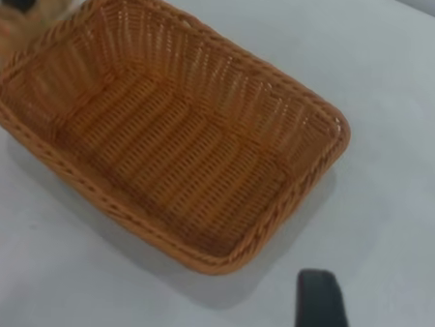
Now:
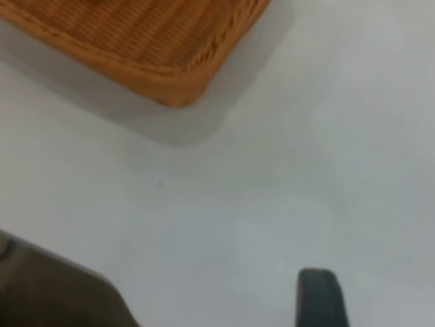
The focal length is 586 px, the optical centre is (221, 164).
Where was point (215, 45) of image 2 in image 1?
[257, 237]
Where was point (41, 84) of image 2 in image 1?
[92, 228]
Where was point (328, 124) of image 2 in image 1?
[357, 301]
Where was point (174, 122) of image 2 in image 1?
[211, 281]
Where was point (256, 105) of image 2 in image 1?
[290, 273]
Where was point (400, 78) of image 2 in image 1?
[431, 261]
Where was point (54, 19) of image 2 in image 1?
[112, 166]
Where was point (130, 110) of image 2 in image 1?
[171, 264]
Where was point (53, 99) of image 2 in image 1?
[102, 245]
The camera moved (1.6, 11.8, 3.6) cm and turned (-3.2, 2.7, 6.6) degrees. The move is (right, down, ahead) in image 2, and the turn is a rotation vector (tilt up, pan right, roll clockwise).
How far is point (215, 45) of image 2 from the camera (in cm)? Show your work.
Match in image 1: (257, 237)
Lens distortion: small
Without the rotation = (257, 237) rotated by (3.2, -2.7, -6.6) degrees = (235, 201)
Shift in y = 201 - 45 = 156 px
Pixels from centre = 201 - 164 = 37 px
Depth = (focal length × move down - pixels from centre × move ahead) / shift = (586 × 11.8 - 37 × 3.6) / 156 = (6914.8 - 133.2) / 156 = 6781.6 / 156 = 43.5 cm
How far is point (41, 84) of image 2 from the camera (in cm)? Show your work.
Match in image 1: (92, 228)
Lens distortion: small
Without the rotation = (92, 228) rotated by (3.2, -2.7, -6.6) degrees = (70, 212)
Shift in y = 212 - 84 = 128 px
Pixels from centre = 212 - 164 = 48 px
Depth = (focal length × move down - pixels from centre × move ahead) / shift = (586 × 11.8 - 48 × 3.6) / 128 = (6914.8 - 172.8) / 128 = 6742 / 128 = 52.7 cm
